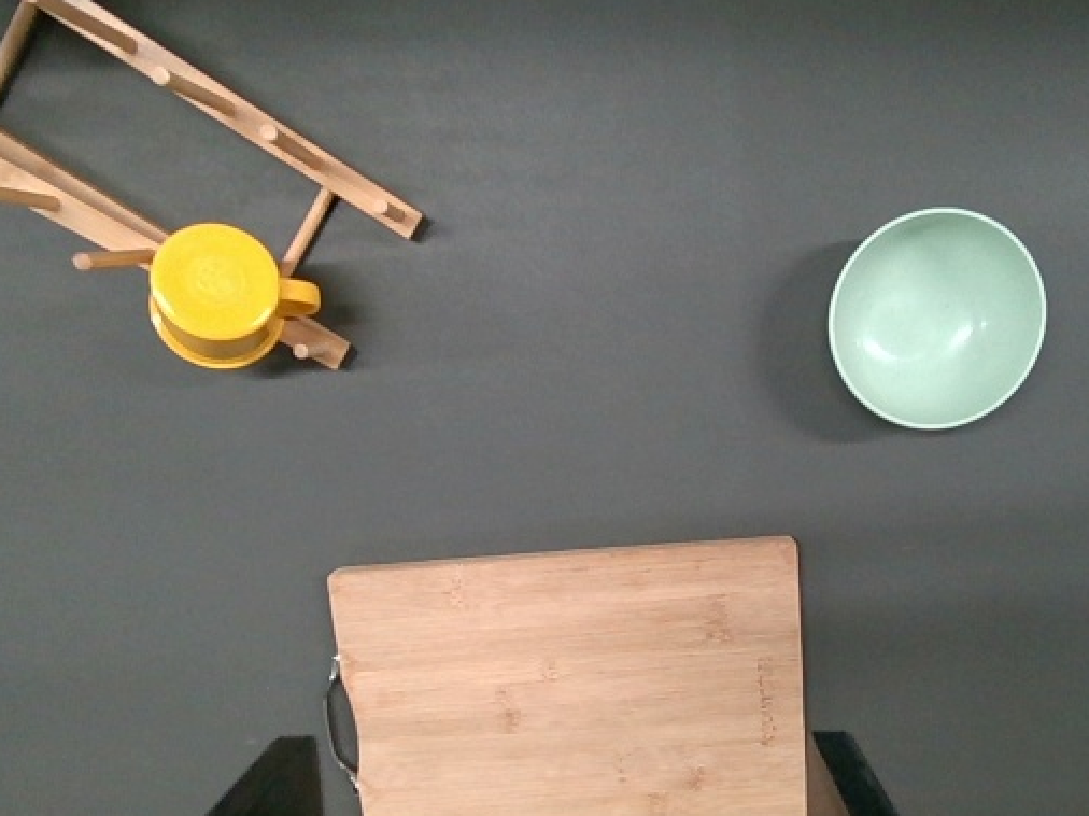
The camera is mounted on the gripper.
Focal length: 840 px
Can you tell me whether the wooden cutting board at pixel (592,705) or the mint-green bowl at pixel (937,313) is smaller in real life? The mint-green bowl.
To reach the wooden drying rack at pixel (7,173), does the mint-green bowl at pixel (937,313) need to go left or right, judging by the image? Left.
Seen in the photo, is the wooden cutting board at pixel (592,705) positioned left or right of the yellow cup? Right.
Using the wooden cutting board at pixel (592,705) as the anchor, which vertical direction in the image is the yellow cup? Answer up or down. Up.
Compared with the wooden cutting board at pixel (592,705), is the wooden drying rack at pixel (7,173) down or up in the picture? Up.
